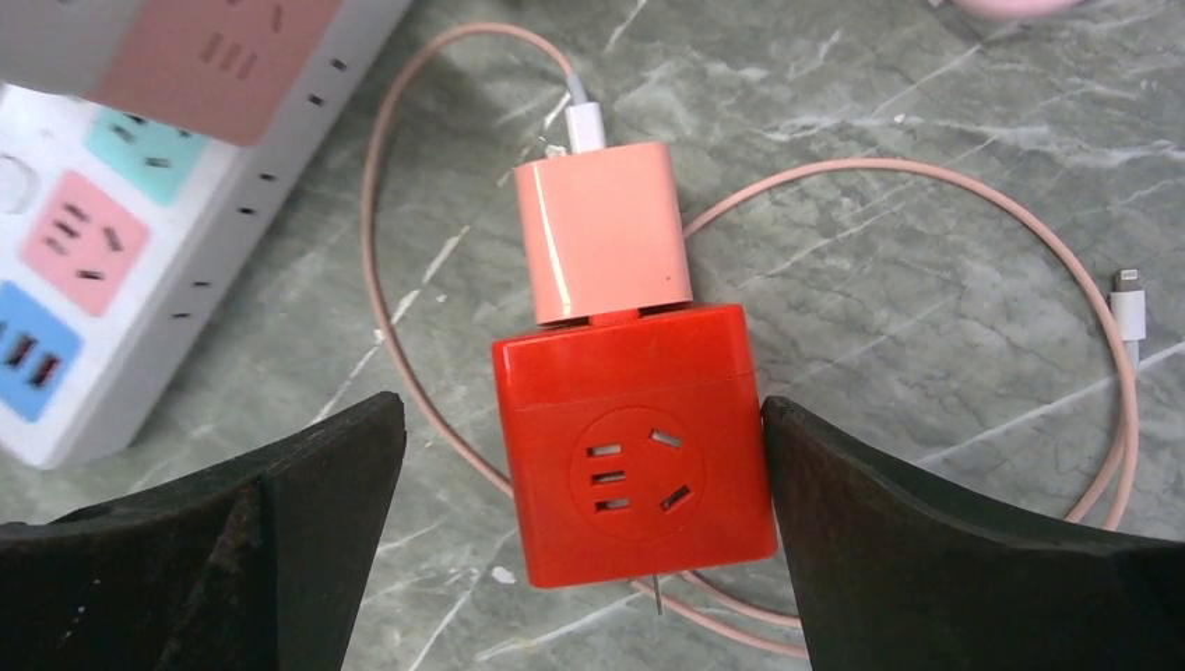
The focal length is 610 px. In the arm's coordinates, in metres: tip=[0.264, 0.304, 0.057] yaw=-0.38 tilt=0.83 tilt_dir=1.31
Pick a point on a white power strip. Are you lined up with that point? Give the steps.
White power strip: pixel (137, 201)
Spot straight below the gripper: (580, 408)
Offset right in the image ≈ -0.139 m
Offset up in the image ≈ 0.057 m
Image right, in the arm's axes = (cos(yaw), sin(yaw)) = (cos(-0.38), sin(-0.38)) = (0.929, -0.371)
Image up, in the arm's axes = (-sin(yaw), cos(yaw)) = (0.371, 0.929)
Move = offset right × image right + offset up × image up = -0.139 × (0.929, -0.371) + 0.057 × (0.371, 0.929) = (-0.108, 0.105) m
Target = tip + move = (0.264, 0.304) + (-0.108, 0.105) = (0.156, 0.409) m
Length of the move = √((-0.108)² + 0.105²) = 0.151 m
Lined up (within 0.02 m)? 0.151 ≥ 0.02, so no
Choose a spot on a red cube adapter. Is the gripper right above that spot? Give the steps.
Red cube adapter: pixel (628, 385)
Spot straight below the gripper: (580, 408)
Offset right in the image ≈ 0.012 m
Offset up in the image ≈ 0.007 m
Image right, in the arm's axes = (cos(yaw), sin(yaw)) = (cos(-0.38), sin(-0.38)) = (0.929, -0.371)
Image up, in the arm's axes = (-sin(yaw), cos(yaw)) = (0.371, 0.929)
Move = offset right × image right + offset up × image up = 0.012 × (0.929, -0.371) + 0.007 × (0.371, 0.929) = (0.014, 0.002) m
Target = tip + move = (0.264, 0.304) + (0.014, 0.002) = (0.278, 0.306) m
Length of the move = √(0.014² + 0.002²) = 0.014 m
Lined up (within 0.02 m)? 0.014 < 0.02, so yes
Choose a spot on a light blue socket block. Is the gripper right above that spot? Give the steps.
Light blue socket block: pixel (150, 153)
Spot straight below the gripper: (580, 408)
Offset right in the image ≈ -0.134 m
Offset up in the image ≈ 0.071 m
Image right, in the arm's axes = (cos(yaw), sin(yaw)) = (cos(-0.38), sin(-0.38)) = (0.929, -0.371)
Image up, in the arm's axes = (-sin(yaw), cos(yaw)) = (0.371, 0.929)
Move = offset right × image right + offset up × image up = -0.134 × (0.929, -0.371) + 0.071 × (0.371, 0.929) = (-0.098, 0.116) m
Target = tip + move = (0.264, 0.304) + (-0.098, 0.116) = (0.166, 0.420) m
Length of the move = √((-0.098)² + 0.116²) = 0.152 m
Lined up (within 0.02 m)? 0.152 ≥ 0.02, so no
